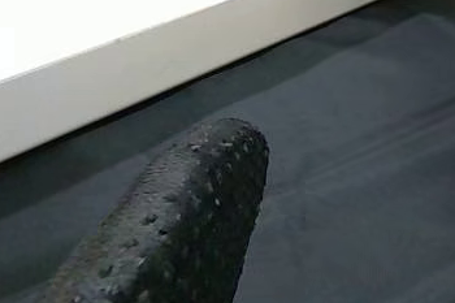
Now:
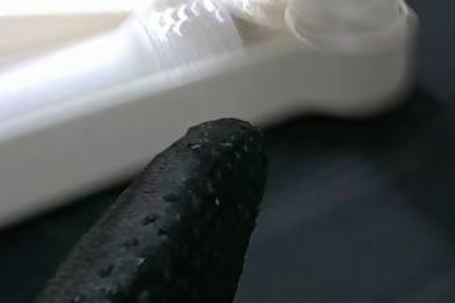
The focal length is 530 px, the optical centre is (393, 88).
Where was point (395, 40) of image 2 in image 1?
moved
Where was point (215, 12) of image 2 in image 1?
moved
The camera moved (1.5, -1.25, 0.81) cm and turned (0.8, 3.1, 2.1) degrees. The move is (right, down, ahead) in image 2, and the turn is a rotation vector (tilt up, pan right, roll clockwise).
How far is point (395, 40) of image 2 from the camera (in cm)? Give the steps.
Match in image 1: it moved, so can't triangulate
Depth by eye ~ 26.3 cm
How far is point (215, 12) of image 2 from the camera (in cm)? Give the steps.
Match in image 1: it moved, so can't triangulate
Depth by eye ~ 23.9 cm
